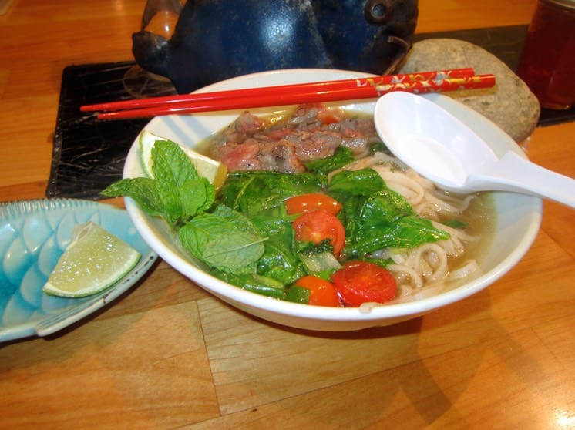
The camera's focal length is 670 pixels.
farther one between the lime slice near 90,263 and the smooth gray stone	the smooth gray stone
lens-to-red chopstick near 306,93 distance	36.7 cm
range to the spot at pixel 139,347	32.6 cm
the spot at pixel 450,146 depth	37.2 cm
